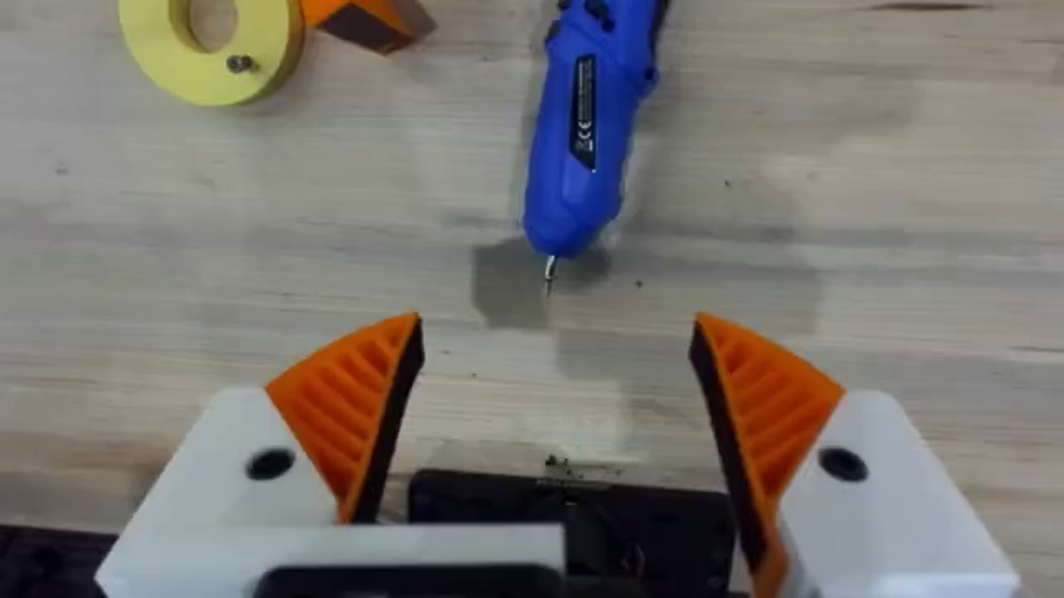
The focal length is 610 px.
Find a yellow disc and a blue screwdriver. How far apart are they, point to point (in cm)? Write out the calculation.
Yellow disc: at (187, 68), depth ≈ 31.5 cm
Blue screwdriver: at (600, 83), depth ≈ 28.0 cm
Difference across the image ≈ 21.2 cm
Depth difference = 31.5 - 28.0 = 3.5 cm
Straight-line distance = sqrt(difference across the image^2 + depth difference^2) = sqrt(21.2^2 + 3.5^2) = 21.5 cm
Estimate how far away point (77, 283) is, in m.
0.368
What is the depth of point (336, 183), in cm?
34.3
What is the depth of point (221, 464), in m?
0.117
